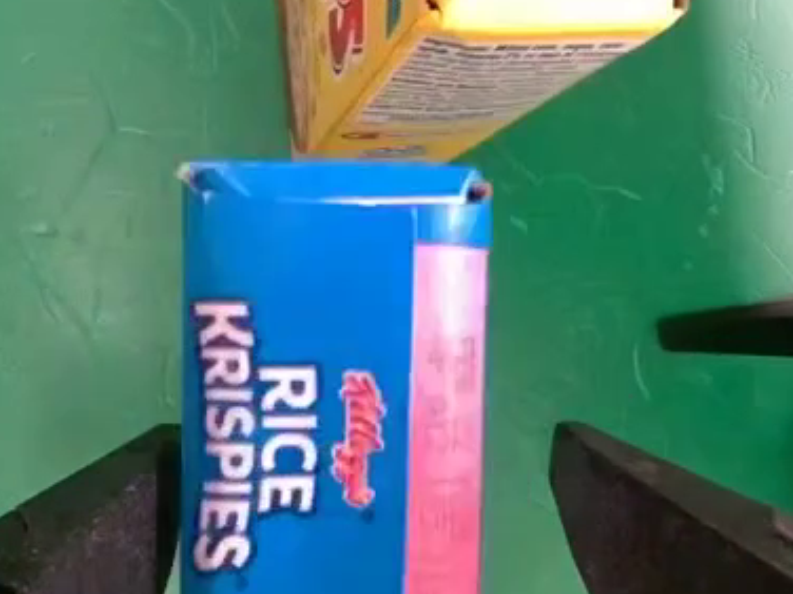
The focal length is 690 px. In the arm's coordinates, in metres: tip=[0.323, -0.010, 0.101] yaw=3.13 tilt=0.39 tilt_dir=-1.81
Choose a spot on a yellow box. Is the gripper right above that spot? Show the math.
Yellow box: pixel (462, 45)
Where the gripper would land: (387, 459)
Gap right in the picture ≈ 0.008 m
Gap up in the picture ≈ 0.061 m
Picture right, in the arm's axes = (cos(yaw), sin(yaw)) = (cos(3.13), sin(3.13)) = (-1.000, 0.012)
Picture up, in the arm's axes = (-sin(yaw), cos(yaw)) = (-0.012, -1.000)
Move = gap right × picture right + gap up × picture up = 0.008 × (-1.000, 0.012) + 0.061 × (-0.012, -1.000) = (-0.009, -0.061) m
New position = tip + move = (0.323, -0.010) + (-0.009, -0.061) = (0.314, -0.071) m
Length of the move = √((-0.009)² + (-0.061)²) = 0.062 m
Lined up (within 0.02 m)? 0.062 ≥ 0.02, so no
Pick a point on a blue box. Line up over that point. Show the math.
Blue box: pixel (330, 424)
Where the gripper would land: (387, 459)
Gap right in the picture ≈ -0.011 m
Gap up in the picture ≈ 0.008 m
Picture right, in the arm's axes = (cos(yaw), sin(yaw)) = (cos(3.13), sin(3.13)) = (-1.000, 0.012)
Picture up, in the arm's axes = (-sin(yaw), cos(yaw)) = (-0.012, -1.000)
Move = gap right × picture right + gap up × picture up = -0.011 × (-1.000, 0.012) + 0.008 × (-0.012, -1.000) = (0.011, -0.008) m
New position = tip + move = (0.323, -0.010) + (0.011, -0.008) = (0.334, -0.018) m
Length of the move = √(0.011² + (-0.008)²) = 0.014 m
Already lined up (within 0.02 m)? 0.014 < 0.02, so yes
